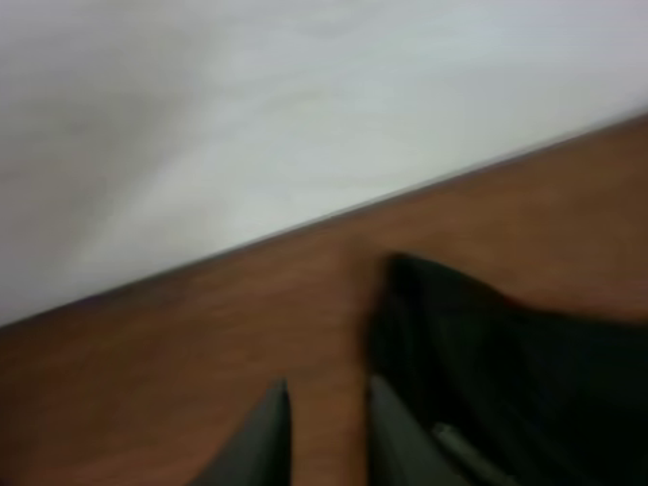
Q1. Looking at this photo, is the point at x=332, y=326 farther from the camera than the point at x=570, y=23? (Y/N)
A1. Y

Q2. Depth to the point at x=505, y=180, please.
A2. roughly 22.7 cm

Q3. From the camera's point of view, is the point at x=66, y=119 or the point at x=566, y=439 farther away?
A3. the point at x=566, y=439

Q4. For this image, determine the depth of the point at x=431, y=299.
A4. roughly 21.2 cm

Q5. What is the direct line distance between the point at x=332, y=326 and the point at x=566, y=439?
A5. roughly 11.3 cm

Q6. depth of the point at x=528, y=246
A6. roughly 21.3 cm

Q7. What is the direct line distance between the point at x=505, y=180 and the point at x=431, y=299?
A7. roughly 7.5 cm

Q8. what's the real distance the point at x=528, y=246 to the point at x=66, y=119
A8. roughly 20.0 cm

